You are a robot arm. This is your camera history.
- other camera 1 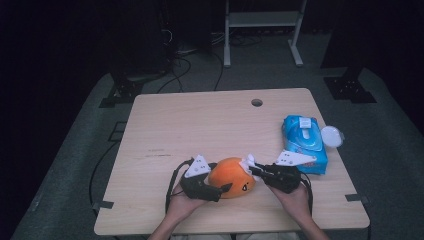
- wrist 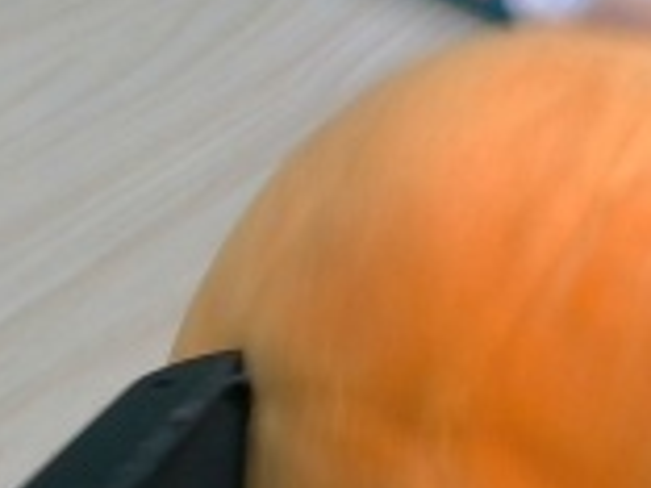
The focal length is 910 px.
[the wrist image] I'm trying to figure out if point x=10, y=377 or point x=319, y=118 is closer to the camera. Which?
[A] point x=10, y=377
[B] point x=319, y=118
A
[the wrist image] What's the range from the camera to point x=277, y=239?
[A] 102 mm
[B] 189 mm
A
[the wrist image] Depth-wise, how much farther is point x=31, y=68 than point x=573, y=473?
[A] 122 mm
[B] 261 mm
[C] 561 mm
B
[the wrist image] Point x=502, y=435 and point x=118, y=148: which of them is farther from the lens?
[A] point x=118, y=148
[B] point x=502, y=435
A
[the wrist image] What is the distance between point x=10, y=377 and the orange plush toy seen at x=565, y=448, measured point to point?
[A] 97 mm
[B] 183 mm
B
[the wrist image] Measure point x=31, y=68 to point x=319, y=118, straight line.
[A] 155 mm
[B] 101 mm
B
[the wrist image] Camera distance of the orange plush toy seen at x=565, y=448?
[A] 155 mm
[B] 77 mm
B
